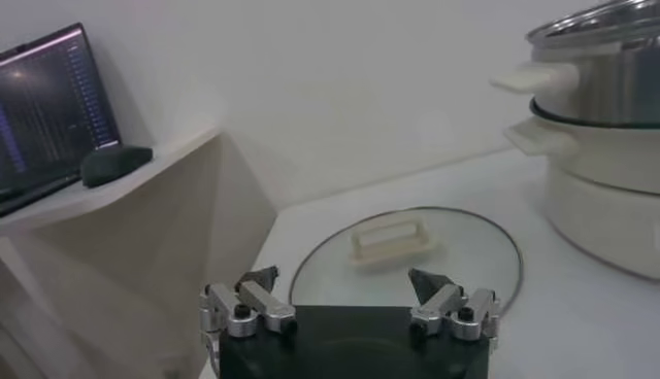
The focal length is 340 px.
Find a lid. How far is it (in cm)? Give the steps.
Pixel: (446, 241)
Edges: (311, 254), (521, 261)
Size in the image = √((521 - 311)² + (261 - 254)²) = 210 px
Actual size ≈ 27.3 cm
Depth = focal length · actual size / size in the image = 340 · 27.3 / 210 = 44.2 cm
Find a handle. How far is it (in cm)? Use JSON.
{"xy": [534, 138], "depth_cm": 32.9}
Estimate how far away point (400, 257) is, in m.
0.434
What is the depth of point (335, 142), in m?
0.663
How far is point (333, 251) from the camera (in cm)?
49.3
